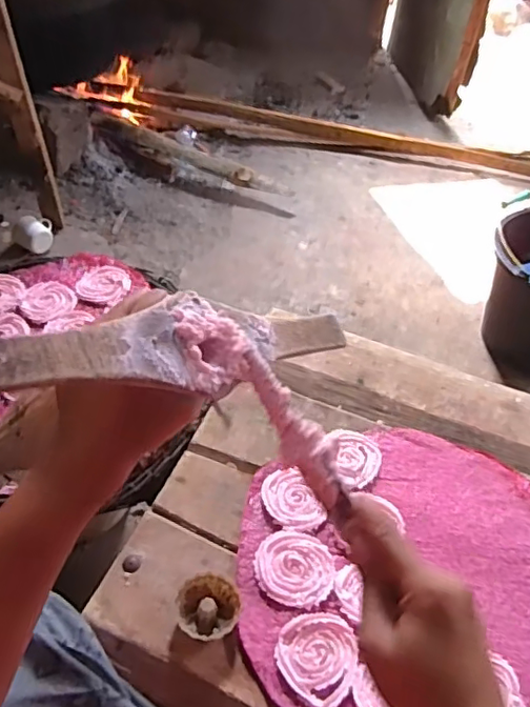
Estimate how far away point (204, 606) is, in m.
0.55
